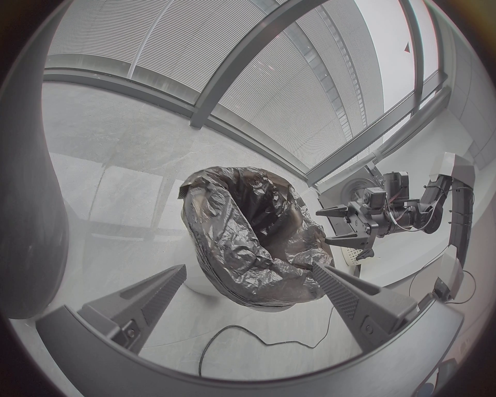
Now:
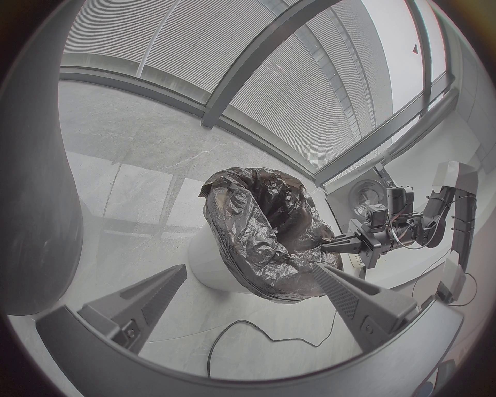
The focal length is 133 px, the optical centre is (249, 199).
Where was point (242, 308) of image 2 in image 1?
[232, 313]
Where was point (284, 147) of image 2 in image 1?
[275, 147]
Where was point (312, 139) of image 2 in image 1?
[303, 139]
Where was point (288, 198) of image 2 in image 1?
[276, 198]
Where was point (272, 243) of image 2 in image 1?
[253, 247]
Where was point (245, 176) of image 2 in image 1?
[225, 176]
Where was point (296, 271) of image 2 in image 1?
[280, 278]
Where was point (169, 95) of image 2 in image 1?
[157, 96]
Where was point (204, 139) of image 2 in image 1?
[192, 139]
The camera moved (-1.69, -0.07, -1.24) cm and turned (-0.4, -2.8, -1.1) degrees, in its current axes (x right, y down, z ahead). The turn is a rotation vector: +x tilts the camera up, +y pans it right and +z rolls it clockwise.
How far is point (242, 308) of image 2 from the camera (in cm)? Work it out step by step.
Same point in image 1: (232, 313)
Lens distortion: too large to triangulate
Estimated depth ≈ 31.6 cm
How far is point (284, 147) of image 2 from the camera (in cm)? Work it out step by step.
Same point in image 1: (275, 147)
Lens distortion: small
Corrected for the turn = (275, 147) rotated by (0.4, 2.8, 1.1) degrees = (283, 146)
Disparity in x = 283 - 284 = -1 px, too small to triangulate
Estimated depth ≈ 110.3 cm
